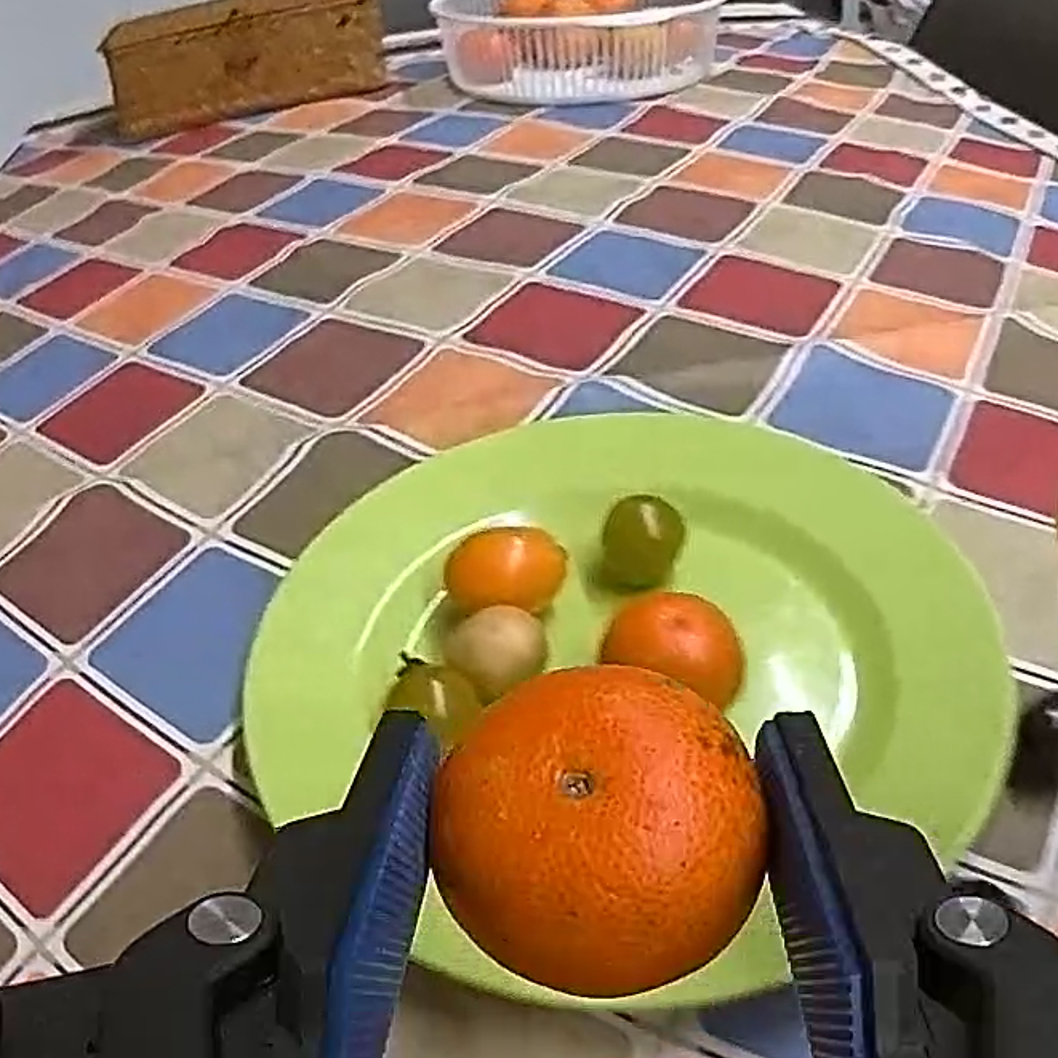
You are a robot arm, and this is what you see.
> How much is the width of the orange at (593, 817)? I need it in millimetres. Return JSON.
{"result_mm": 37}
> If you stretched a string from the wicker box at (282, 44) straight to the orange at (593, 817), how long would it be? I need it in millimetres. Return JSON.
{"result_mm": 826}
